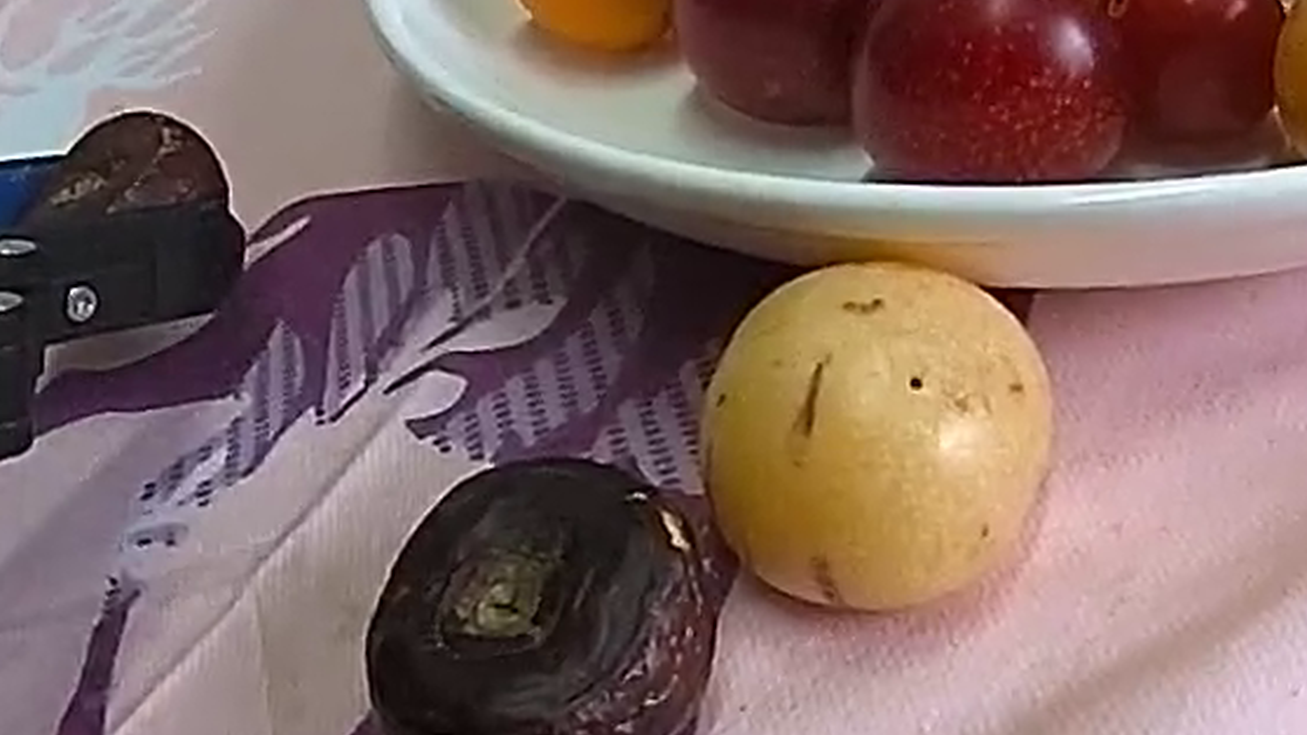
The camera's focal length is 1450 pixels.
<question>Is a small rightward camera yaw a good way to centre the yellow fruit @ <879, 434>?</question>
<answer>yes</answer>
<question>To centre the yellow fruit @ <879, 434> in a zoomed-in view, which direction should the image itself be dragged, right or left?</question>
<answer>left</answer>
